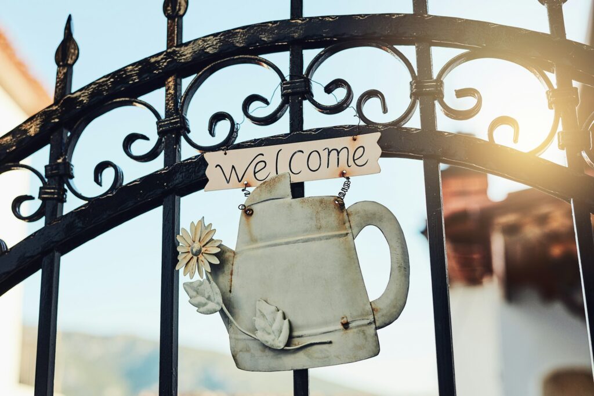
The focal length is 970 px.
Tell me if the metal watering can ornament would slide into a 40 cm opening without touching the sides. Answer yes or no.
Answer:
yes
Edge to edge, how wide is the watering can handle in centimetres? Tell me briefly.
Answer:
I'd say 5.2 cm.
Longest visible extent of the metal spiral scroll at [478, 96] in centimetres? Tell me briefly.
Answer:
Looks like 12.5 cm.
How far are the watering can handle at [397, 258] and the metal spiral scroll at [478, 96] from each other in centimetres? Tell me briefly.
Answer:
approx 17.7 cm
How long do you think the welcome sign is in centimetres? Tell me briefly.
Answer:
My estimate is 16.8 cm.
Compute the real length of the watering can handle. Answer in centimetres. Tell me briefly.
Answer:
It's about 10.7 cm long.
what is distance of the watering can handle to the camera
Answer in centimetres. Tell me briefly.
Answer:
88.3 cm.
